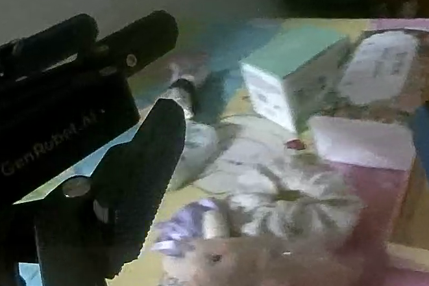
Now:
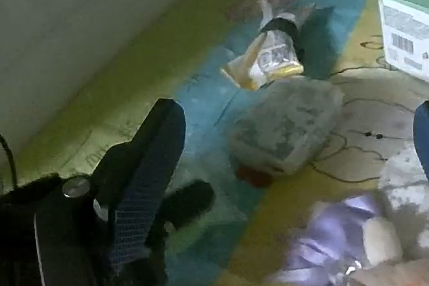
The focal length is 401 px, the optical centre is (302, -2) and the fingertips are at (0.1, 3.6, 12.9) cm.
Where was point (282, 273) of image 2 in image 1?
[154, 244]
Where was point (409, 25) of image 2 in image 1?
[261, 83]
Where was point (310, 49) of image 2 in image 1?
[205, 101]
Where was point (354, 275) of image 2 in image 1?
[192, 243]
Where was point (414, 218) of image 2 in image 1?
[242, 214]
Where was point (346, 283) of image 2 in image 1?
[187, 249]
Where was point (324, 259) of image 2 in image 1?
[180, 236]
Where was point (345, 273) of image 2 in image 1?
[189, 244]
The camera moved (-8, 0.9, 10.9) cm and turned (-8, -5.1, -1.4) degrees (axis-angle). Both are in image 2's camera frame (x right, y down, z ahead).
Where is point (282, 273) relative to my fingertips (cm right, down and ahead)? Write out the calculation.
In image 1: (154, 244)
Lens distortion: too large to triangulate
Depth ≈ 16.2 cm
Right of the camera ≈ -1.0 cm
Down from the camera ≈ 13.4 cm
Offset = (right, down, depth) - fingertips = (-1.0, 13.4, 16.2) - (0.1, 3.6, 12.9) = (-1.1, 9.8, 3.3) cm
Would closing now pinch that exact spot? no
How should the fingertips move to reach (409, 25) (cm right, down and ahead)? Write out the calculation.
In image 1: (261, 83)
Lens distortion: small
With the camera's turn undone = (261, 83) rotated by (8, 5.1, 1.4) degrees = (296, 25)
Parallax in x = 296 - 409 = -113 px
Pixels from centre = 296 - 302 = -6 px
Depth = (focal length * move right - pixels from centre * move ahead) / parallax = (401 * (-8) - (-6) * 10.9) / (-113) = (-3208 - (-65.4)) / (-113) = -3142.6 / (-113) = 27.8 cm
Right of the camera ≈ 7.6 cm
Down from the camera ≈ 1.9 cm
Offset = (right, down, depth) - fingertips = (7.6, 1.9, 27.8) - (0.1, 3.6, 12.9) = (7.5, -1.7, 14.9) cm
Would closing now pinch that exact spot? no
